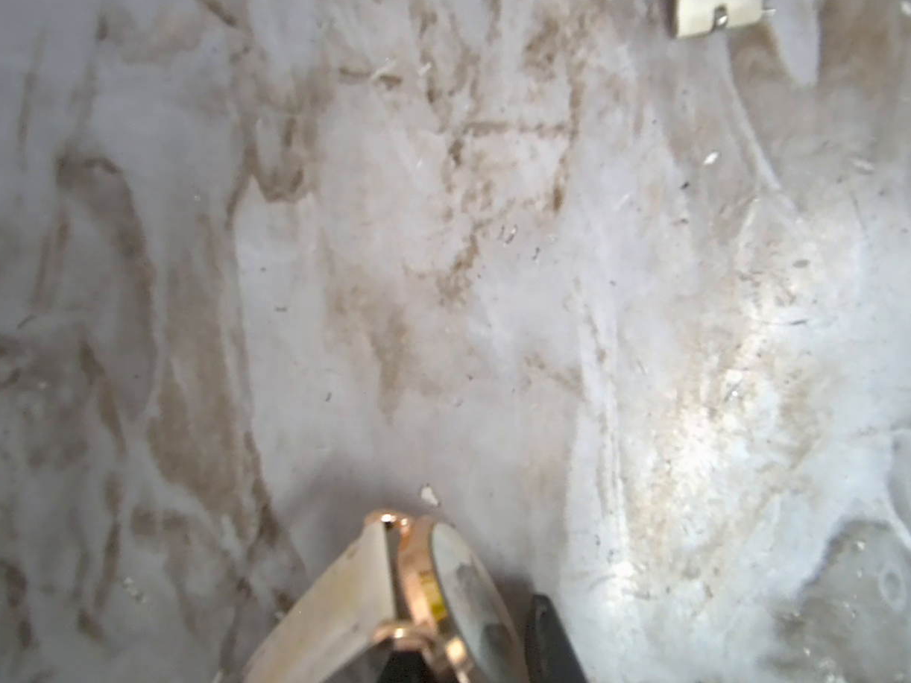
The gap between the jaw tips and the rose-gold watch at (462, 621) is about 0.024 m.
